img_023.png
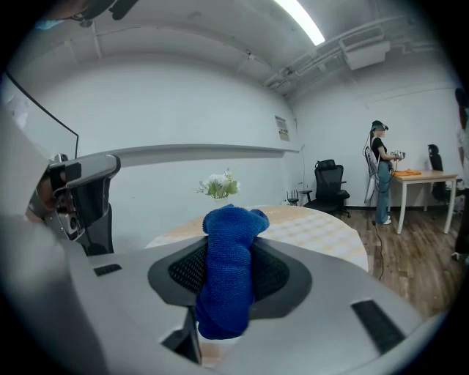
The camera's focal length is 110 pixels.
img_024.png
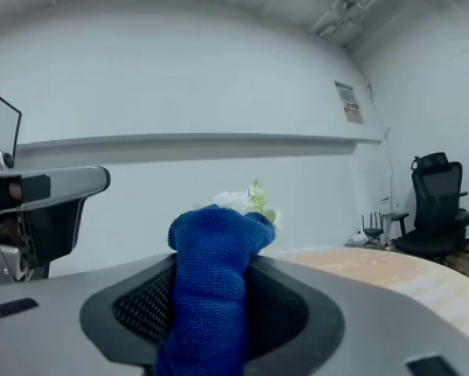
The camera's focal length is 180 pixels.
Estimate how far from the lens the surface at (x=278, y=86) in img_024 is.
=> 142 cm
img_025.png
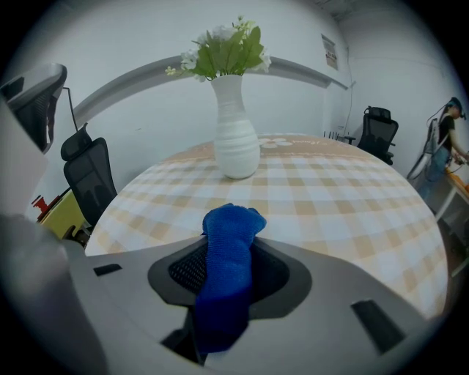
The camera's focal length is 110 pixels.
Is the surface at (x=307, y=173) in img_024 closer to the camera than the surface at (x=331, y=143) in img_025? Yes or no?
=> no
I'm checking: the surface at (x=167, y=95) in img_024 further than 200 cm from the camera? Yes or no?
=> no
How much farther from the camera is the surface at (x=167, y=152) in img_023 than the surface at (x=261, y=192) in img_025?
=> 95 cm
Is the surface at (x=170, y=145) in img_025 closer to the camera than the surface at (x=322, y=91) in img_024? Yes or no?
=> yes
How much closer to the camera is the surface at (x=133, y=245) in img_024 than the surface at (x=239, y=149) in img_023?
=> 62 cm
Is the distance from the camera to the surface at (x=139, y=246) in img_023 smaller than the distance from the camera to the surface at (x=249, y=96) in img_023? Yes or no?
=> yes
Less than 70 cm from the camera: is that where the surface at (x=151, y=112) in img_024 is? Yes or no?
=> no
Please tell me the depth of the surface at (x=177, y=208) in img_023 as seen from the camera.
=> 117 cm
